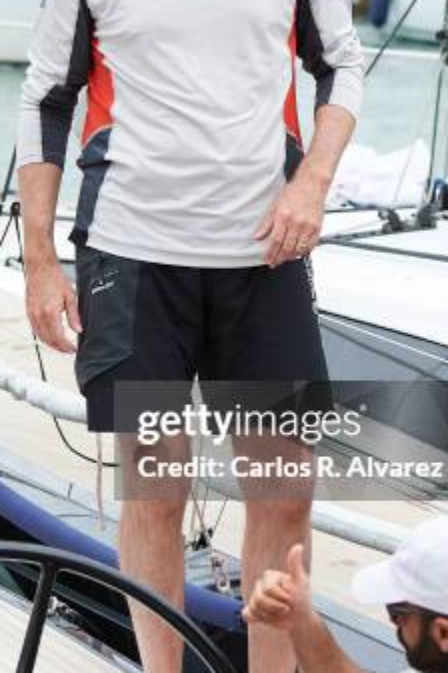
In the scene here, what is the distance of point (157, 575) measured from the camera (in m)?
4.91

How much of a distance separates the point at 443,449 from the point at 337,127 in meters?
1.56

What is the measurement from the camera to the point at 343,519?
595 centimetres

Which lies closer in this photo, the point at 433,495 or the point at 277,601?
the point at 277,601

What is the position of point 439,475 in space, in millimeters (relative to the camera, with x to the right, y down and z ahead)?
(449, 290, 6500)

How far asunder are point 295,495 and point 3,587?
1697 millimetres

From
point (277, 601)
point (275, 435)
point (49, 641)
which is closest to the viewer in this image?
point (277, 601)

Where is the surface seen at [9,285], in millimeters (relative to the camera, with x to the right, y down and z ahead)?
(-568, -135, 8199)

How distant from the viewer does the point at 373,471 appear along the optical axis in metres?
6.59

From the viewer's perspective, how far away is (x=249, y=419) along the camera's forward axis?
15.9 ft

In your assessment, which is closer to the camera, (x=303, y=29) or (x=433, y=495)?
(x=303, y=29)

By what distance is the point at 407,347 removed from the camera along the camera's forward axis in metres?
6.60

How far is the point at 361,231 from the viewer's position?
814 centimetres

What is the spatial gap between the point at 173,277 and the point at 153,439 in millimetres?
253

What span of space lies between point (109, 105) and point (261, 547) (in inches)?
29.2

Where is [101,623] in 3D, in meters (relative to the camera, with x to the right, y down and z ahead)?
(-0.26, 0.60, 6.54)

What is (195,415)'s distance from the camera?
501cm

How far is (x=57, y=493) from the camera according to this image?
6896mm

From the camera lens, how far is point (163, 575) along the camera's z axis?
4913mm

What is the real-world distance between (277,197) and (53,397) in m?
1.86

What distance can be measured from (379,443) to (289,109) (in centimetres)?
171

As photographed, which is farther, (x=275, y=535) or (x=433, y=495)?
(x=433, y=495)

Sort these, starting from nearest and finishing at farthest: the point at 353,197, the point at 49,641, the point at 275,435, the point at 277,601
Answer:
the point at 277,601 < the point at 275,435 < the point at 49,641 < the point at 353,197
